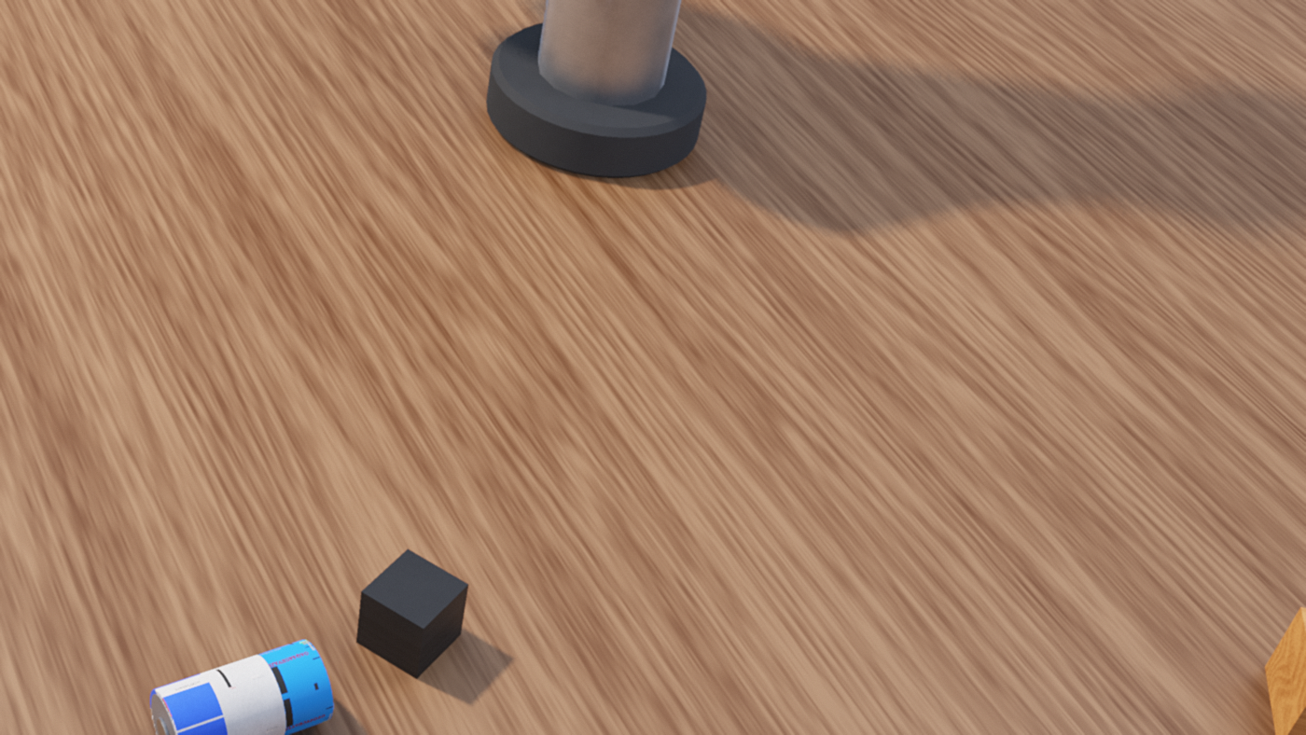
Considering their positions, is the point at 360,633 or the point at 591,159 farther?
the point at 591,159

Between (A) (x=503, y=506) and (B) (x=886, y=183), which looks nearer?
(A) (x=503, y=506)

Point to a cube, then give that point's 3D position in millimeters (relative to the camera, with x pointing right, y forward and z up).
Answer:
(411,613), at (-97, 699, -99)

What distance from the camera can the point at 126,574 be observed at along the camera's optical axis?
2.392 feet

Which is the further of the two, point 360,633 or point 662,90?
point 662,90

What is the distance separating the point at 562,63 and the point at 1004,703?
1.504ft

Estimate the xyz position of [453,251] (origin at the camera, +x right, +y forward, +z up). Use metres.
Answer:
(-0.108, 0.942, 0.063)

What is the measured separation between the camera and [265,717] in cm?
65.6

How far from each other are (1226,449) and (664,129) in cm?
36.0

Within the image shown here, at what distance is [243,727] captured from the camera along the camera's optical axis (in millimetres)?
652

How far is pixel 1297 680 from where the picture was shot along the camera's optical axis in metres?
0.764

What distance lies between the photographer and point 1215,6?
4.455 feet

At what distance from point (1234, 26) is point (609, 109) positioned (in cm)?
58.1

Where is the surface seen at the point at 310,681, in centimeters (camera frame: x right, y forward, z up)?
(-13.1, 66.6, -12.0)

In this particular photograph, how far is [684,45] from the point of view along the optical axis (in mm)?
1162

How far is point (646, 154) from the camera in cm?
101.6

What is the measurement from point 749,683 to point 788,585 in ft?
0.210

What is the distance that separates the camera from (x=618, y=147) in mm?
1005
